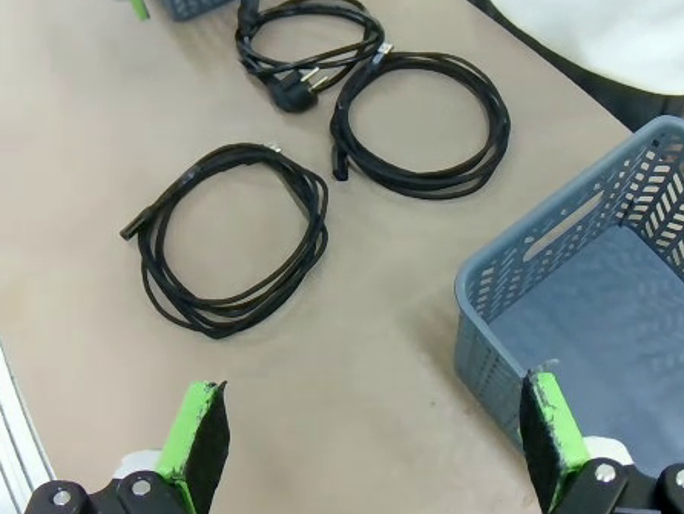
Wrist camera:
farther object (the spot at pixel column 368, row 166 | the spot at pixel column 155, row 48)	the spot at pixel column 155, row 48
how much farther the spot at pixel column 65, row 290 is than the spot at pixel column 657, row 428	9.5 cm
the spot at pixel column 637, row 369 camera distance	37.9 cm
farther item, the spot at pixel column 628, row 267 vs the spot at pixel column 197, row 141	the spot at pixel column 197, row 141
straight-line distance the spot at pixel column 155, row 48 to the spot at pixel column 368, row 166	31.3 cm
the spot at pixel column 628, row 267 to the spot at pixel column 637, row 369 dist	8.7 cm
